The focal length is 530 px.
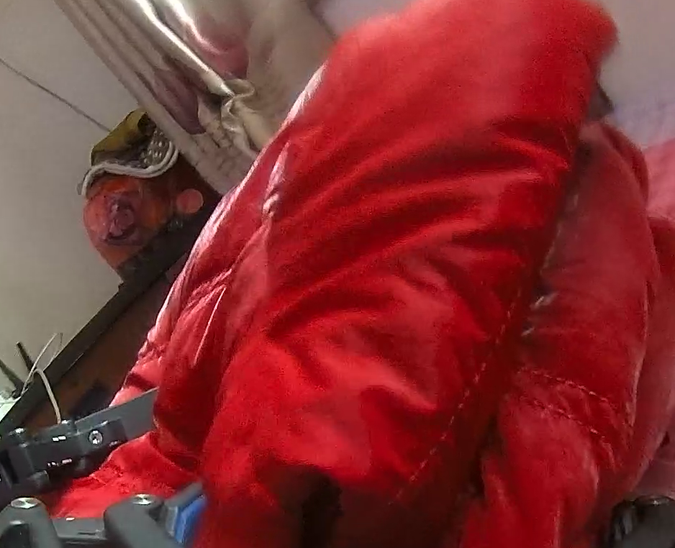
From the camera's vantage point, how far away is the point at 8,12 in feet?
3.986

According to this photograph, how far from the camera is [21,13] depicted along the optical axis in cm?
122.6

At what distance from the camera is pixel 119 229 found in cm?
99.3

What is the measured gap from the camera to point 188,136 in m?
0.856

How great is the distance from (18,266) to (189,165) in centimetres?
59.0

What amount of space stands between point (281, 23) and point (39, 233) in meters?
0.906

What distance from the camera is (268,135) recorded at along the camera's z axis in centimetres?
72.7

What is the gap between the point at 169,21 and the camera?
683mm

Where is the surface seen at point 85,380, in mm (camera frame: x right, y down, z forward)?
(-454, 175, 881)

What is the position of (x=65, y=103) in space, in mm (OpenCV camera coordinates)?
(-728, -470, 1274)

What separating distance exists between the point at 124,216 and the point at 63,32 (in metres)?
0.729

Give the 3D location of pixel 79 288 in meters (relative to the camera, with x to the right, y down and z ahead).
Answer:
(-0.653, 0.020, 1.264)

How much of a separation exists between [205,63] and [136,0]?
0.473ft

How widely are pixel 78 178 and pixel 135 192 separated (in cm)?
42.2

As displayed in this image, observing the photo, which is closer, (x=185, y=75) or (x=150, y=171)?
(x=185, y=75)

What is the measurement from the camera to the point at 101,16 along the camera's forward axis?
2.537 feet

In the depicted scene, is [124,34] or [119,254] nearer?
[124,34]

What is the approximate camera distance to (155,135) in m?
1.009

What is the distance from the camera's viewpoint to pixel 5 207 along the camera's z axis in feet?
3.982

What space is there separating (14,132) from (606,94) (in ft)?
4.500
